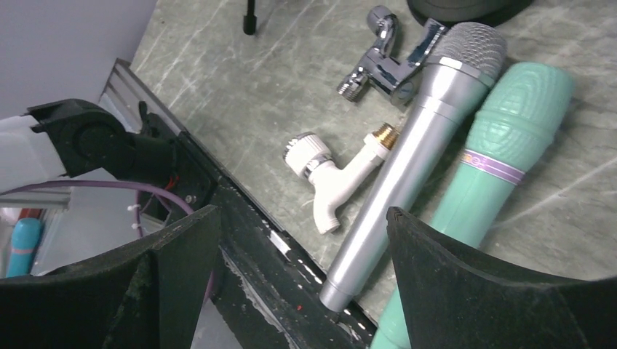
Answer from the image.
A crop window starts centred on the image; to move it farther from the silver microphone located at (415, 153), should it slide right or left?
Left
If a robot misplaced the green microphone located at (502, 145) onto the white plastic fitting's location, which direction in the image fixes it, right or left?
Right
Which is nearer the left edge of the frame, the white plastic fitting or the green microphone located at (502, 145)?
The white plastic fitting
